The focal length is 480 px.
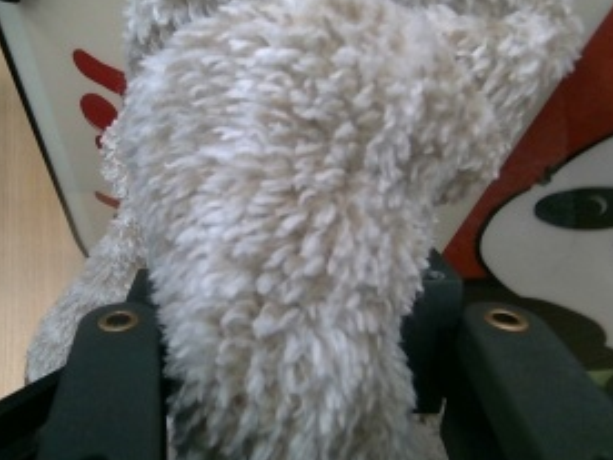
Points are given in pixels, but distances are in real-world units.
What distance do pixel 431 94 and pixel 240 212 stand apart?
34 mm

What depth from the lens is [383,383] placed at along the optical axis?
7.2cm

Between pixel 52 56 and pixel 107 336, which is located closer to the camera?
pixel 107 336

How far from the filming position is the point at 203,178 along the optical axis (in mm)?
74

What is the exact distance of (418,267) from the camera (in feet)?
0.259

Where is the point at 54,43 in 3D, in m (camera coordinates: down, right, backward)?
(-0.056, -0.075, -0.133)

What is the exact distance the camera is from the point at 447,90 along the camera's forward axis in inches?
2.98

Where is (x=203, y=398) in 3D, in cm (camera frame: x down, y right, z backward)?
(2.4, -1.4, -6.6)

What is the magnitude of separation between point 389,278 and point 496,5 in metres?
0.045

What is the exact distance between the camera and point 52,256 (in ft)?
0.817

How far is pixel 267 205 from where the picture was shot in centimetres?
7.1

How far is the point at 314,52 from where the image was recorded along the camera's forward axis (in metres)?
0.074

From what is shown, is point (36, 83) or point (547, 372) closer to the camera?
point (547, 372)

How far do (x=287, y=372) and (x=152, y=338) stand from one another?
0.066 feet

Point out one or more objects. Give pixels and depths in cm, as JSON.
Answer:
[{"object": "cloth", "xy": [307, 194], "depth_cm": 7.2}]

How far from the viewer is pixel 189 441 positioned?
0.067 meters
